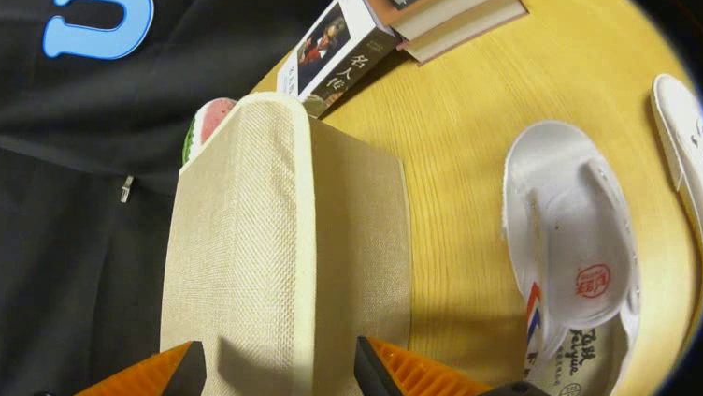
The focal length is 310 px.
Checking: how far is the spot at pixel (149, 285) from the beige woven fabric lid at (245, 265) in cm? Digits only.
100.2
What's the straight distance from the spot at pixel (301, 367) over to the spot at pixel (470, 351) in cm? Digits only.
15.7
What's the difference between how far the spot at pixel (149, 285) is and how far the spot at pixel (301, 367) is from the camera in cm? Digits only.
73.6
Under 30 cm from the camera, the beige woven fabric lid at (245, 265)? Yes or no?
Yes
